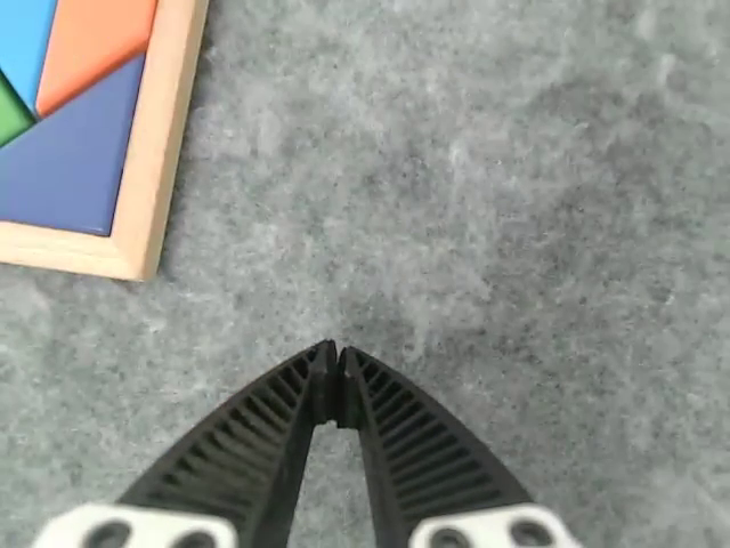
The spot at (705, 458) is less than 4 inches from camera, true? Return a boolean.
false
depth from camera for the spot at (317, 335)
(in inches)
approximately 5.4 inches
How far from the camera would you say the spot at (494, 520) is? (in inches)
approximately 3.0 inches
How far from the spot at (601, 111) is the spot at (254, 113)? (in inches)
approximately 3.7 inches
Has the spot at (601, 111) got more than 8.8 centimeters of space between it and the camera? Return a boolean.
true
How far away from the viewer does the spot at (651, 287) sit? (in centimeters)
approximately 13.9 centimeters
